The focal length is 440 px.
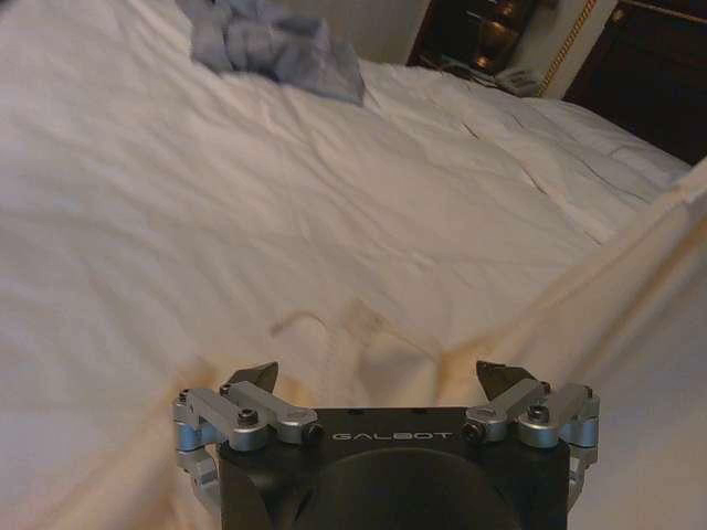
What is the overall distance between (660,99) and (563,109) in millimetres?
389

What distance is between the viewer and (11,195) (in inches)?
15.31

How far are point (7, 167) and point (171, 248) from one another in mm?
180

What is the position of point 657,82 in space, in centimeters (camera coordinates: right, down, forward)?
(123.2, -76.9, 175.9)

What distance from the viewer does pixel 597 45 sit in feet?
6.540

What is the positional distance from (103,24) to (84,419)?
887 millimetres

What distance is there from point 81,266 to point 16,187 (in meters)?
0.126

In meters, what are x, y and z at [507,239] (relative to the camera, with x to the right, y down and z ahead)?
(0.243, -0.051, 0.694)

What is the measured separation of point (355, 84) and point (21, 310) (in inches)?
37.71

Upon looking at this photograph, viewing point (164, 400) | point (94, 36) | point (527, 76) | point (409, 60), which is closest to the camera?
point (164, 400)

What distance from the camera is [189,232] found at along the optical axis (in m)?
0.438

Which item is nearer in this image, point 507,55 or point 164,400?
point 164,400

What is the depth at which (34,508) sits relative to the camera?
0.221 metres

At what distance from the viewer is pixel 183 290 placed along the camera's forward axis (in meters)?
0.373

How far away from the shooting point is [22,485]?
0.226 meters

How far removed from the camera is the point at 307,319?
1.319 feet

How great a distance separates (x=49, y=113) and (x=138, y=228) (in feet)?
0.743

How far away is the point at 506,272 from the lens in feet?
1.996

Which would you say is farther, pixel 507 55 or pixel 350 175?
pixel 507 55

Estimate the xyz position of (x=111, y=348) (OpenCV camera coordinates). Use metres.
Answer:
(-0.172, 0.055, 0.305)

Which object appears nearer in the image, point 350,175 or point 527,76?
point 350,175

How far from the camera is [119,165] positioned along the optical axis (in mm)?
482

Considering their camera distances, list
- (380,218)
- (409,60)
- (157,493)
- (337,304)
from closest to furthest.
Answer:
(157,493) → (337,304) → (380,218) → (409,60)
